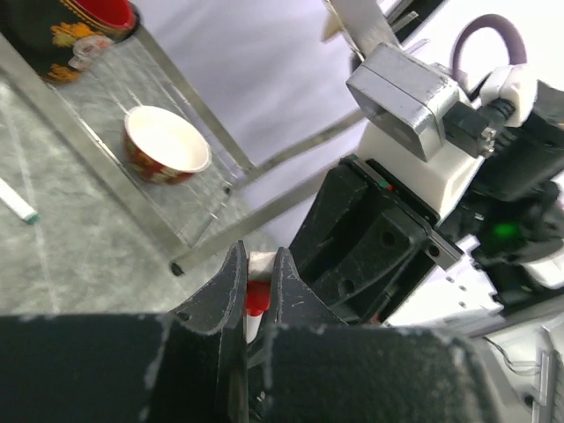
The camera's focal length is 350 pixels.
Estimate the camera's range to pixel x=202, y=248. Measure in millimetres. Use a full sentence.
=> From the lens, pixel x=202, y=248 is about 446 millimetres away.
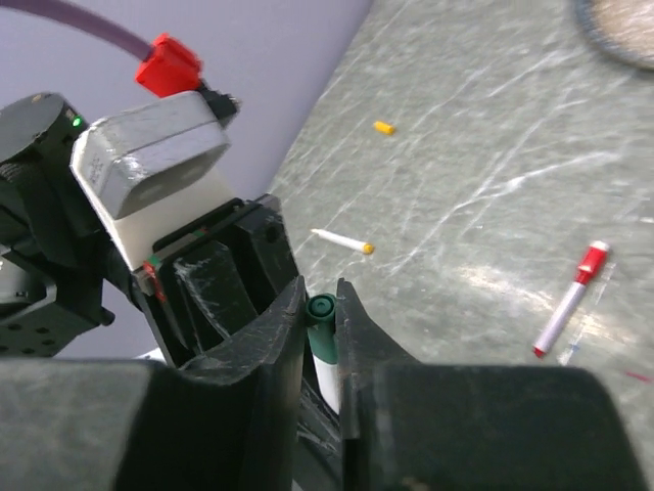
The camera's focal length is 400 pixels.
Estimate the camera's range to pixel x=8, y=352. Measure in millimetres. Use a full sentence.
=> From the lens, pixel x=8, y=352 is about 235 millimetres away.
